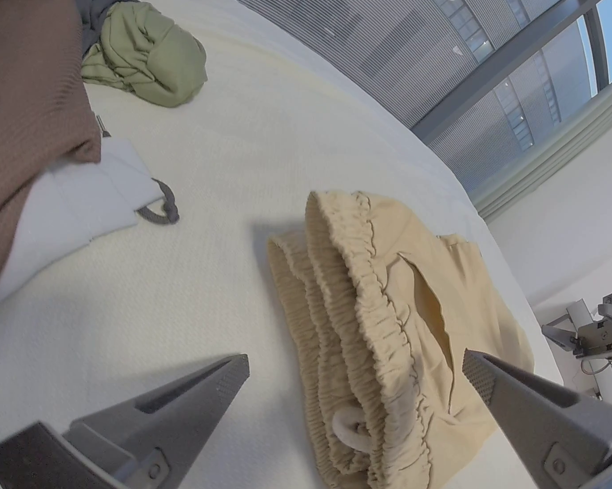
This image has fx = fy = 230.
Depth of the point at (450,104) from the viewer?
About 40.9 inches
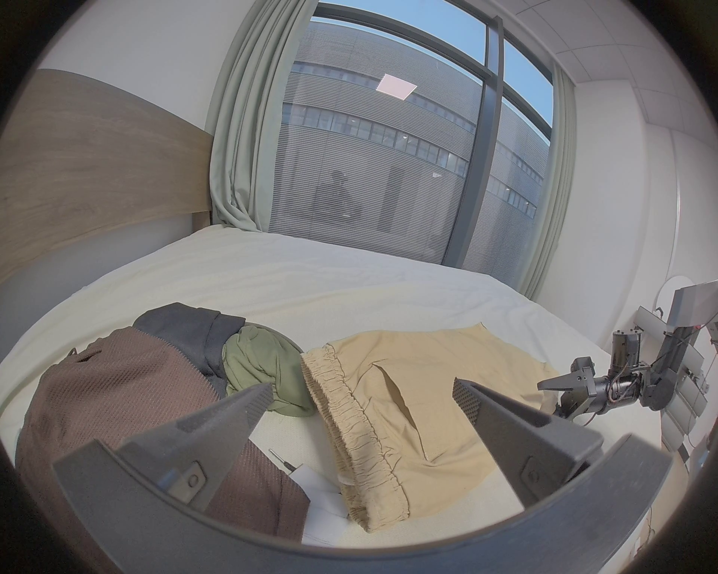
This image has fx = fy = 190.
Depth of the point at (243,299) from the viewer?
About 13.1 inches
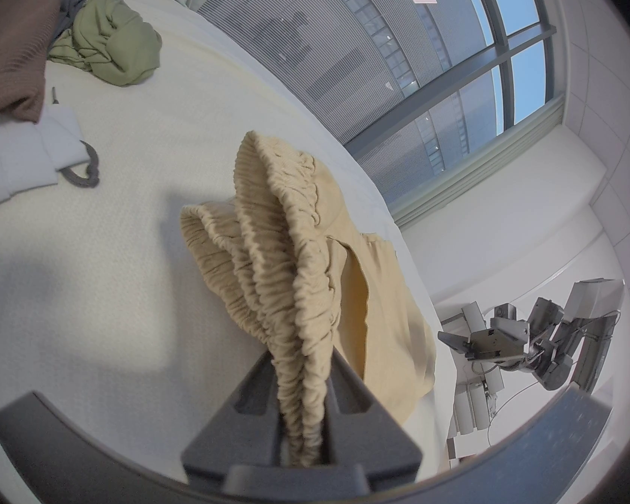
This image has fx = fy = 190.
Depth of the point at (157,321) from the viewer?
About 2.5 inches
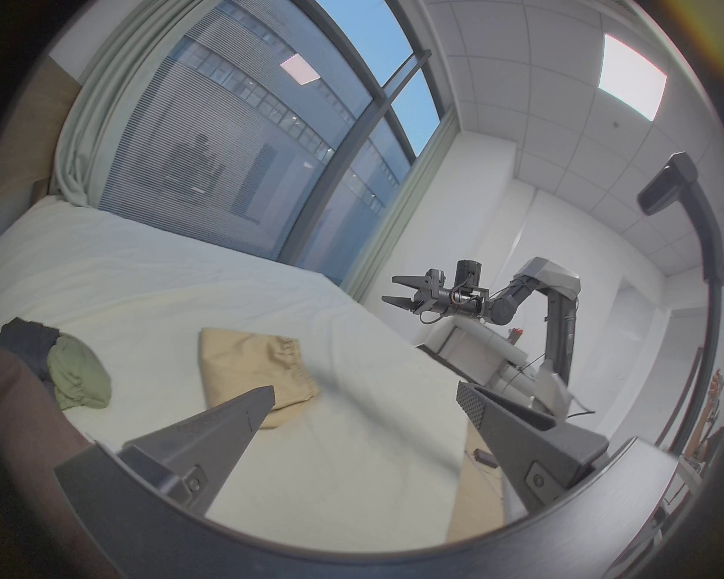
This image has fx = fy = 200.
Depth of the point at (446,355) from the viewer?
About 94.3 inches
